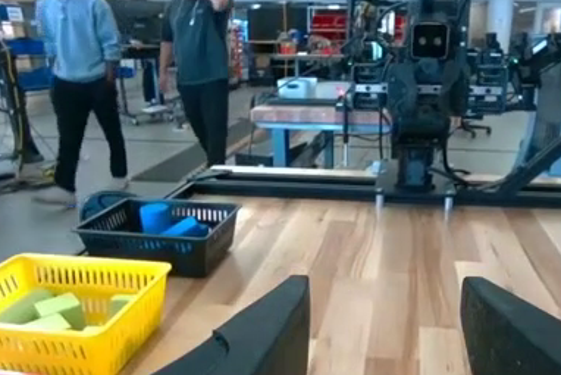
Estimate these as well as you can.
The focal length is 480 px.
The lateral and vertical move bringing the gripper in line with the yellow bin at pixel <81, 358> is 0.20 m to the left and 0.15 m down.
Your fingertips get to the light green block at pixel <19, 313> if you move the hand 0.29 m to the left, 0.16 m down and 0.25 m forward.
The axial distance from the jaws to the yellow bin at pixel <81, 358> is 0.18 m.
